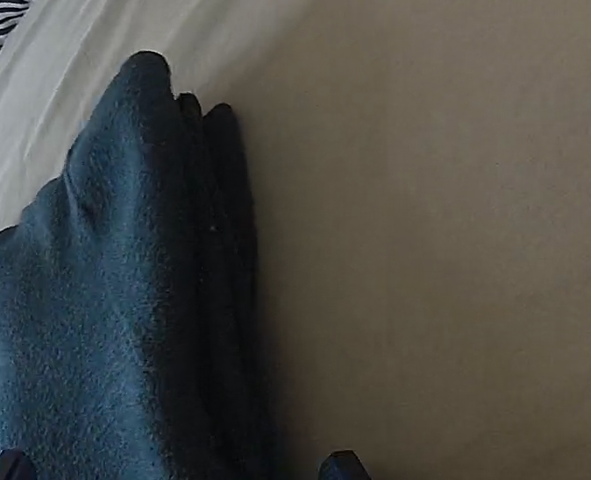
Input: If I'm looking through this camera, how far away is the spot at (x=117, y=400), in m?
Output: 0.163 meters
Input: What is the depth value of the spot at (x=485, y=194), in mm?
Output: 158 millimeters
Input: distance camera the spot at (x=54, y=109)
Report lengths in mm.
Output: 400 millimeters
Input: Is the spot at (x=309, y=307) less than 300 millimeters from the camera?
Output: Yes
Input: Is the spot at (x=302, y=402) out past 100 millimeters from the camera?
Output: Yes
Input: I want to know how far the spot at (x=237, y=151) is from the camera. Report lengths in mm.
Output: 230 millimeters
